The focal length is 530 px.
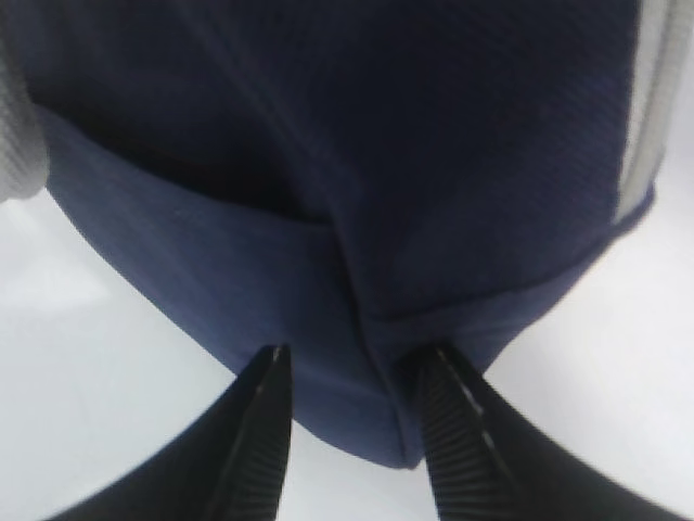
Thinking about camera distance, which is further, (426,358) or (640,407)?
(640,407)

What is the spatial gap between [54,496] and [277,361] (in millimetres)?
187

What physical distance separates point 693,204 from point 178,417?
283mm

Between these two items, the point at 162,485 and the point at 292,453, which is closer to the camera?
the point at 162,485

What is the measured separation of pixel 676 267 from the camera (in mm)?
272

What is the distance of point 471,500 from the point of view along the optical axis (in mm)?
81

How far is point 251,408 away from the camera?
0.09 metres

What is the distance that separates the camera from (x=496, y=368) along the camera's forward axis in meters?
0.25

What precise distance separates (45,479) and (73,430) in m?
0.02

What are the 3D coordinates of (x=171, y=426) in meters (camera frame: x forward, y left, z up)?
(0.242, 0.079, -0.083)

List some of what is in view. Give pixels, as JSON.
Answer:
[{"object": "lunch bag", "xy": [326, 163]}]

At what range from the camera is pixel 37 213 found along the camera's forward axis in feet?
0.95

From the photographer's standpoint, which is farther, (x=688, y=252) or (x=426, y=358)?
(x=688, y=252)

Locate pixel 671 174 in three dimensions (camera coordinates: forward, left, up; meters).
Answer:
(0.295, -0.178, 0.037)

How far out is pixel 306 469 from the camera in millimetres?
234

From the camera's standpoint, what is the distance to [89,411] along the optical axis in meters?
0.25

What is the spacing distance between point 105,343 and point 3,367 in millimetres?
47

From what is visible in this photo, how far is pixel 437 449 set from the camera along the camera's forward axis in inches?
4.05
